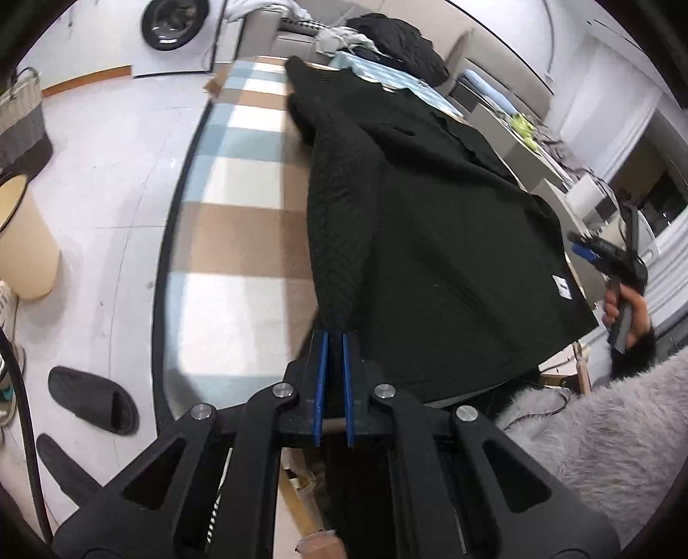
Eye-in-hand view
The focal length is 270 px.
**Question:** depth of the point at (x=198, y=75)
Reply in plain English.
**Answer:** From the lens, the point at (x=198, y=75) is about 1.44 meters away.

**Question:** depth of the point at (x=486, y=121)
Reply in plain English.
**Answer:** From the lens, the point at (x=486, y=121) is about 0.94 meters away.

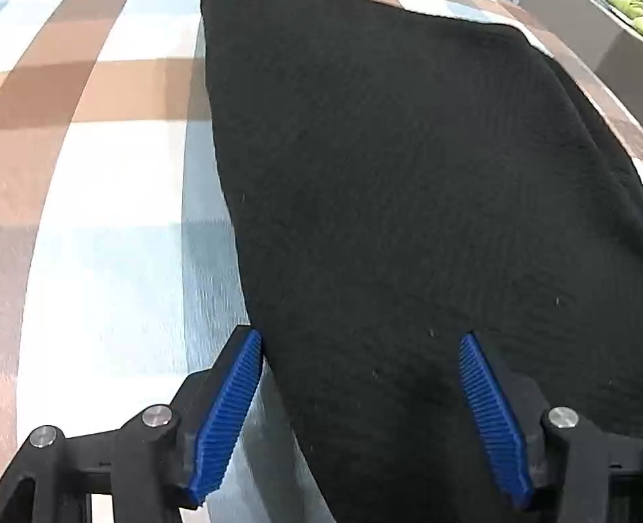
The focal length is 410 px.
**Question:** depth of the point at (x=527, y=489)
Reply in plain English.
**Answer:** From the lens, the point at (x=527, y=489) is about 0.06 meters away.

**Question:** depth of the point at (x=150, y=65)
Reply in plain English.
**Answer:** From the lens, the point at (x=150, y=65) is about 0.24 meters away.

